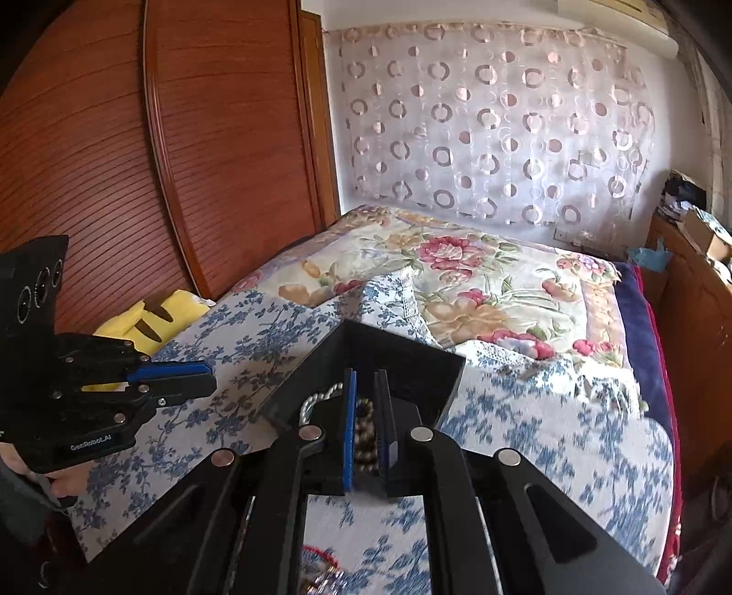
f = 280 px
(1) How much farther off is pixel 273,186 than the box at 412,362? [centimetres]
Solution: ~80.1 centimeters
(2) What's the range from the camera to pixel 187,173? [centimetres]
Solution: ~70.0 centimeters
(3) Who is nearer to the camera, pixel 210,361 or pixel 331,239?
Solution: pixel 210,361
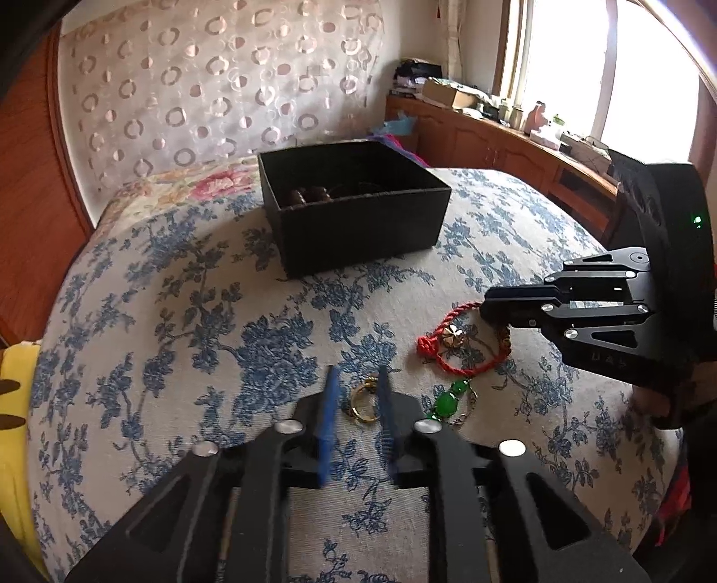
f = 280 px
(4) How much farther off is the black open box at 354,215 than the pearl at 363,404? [centimetres]
Solution: ~3.5 centimeters
(5) What's the range from the camera to the cluttered wooden counter at 516,135? [centimetres]
Solution: ~102.5 centimeters
(6) Who is nearer to the camera, pixel 442,457 or pixel 532,97?
Solution: pixel 442,457
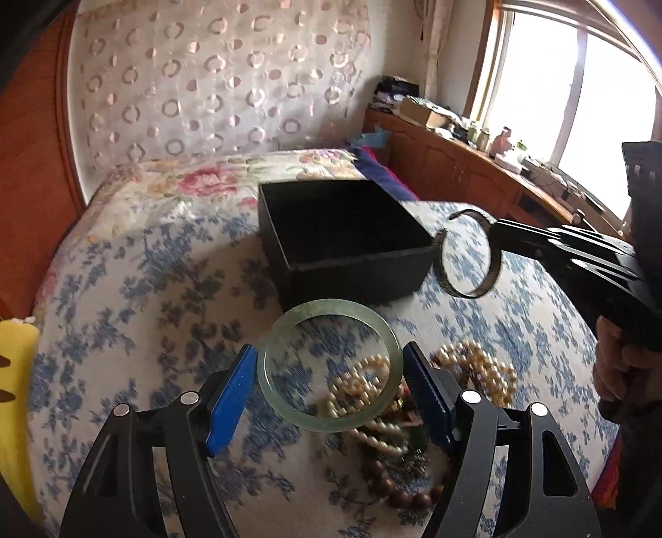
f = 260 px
(7) How much farther off is pixel 291,73 than the blue-flowered bedspread at 137,298? [centimetres]
Solution: ~123.7 centimeters
(8) What's the range from the camera to the wooden cabinet at 455,166? [centimetres]
Solution: ~128.7 centimeters
(9) Who is nearer to the camera, pixel 333,68 or the cuff at 495,265?
Solution: the cuff at 495,265
